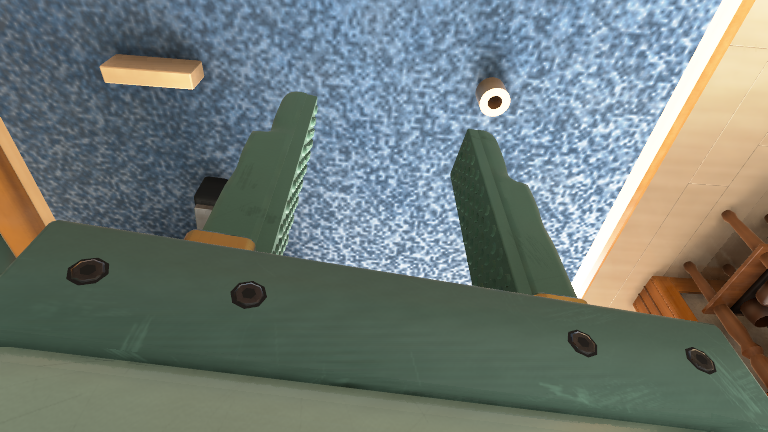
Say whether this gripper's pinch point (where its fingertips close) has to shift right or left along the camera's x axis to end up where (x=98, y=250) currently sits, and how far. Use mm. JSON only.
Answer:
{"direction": "left", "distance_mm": 41}

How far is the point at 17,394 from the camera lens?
0.142 ft

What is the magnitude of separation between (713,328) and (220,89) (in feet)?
0.880

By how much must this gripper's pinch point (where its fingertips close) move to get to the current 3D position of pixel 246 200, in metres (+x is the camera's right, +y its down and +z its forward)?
(-0.031, 0.024, -0.058)

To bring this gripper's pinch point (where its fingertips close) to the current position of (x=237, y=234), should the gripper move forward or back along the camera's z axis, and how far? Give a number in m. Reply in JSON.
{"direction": "back", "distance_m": 0.066}

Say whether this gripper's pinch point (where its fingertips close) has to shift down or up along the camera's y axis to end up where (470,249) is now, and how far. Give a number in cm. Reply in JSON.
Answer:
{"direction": "down", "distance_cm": 3.7}

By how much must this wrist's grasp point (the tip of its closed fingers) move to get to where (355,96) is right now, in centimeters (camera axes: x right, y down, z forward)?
(-1.9, -4.7, 12.0)

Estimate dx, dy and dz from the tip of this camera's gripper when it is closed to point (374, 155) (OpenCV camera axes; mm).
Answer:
(-8, -14, 147)

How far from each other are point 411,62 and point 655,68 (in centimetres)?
14.6

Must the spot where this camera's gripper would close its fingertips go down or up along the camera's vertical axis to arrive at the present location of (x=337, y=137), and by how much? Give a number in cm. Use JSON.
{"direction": "up", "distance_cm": 2.5}

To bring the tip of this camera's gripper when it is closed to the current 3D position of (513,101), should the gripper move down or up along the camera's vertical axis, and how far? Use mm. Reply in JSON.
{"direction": "up", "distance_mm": 45}

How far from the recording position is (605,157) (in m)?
0.297

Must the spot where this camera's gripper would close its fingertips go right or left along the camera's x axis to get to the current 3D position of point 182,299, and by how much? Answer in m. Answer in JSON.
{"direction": "left", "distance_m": 0.028}

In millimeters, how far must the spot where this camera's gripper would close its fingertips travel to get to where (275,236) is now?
74

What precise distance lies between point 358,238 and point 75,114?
0.209 meters

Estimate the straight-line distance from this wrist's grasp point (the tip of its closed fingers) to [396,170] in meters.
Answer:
0.155

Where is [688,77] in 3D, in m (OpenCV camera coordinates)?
(0.184, -0.084, 0.261)

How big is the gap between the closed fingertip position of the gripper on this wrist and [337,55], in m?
0.127

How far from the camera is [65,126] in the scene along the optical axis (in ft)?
0.934

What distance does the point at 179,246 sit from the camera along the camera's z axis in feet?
0.207
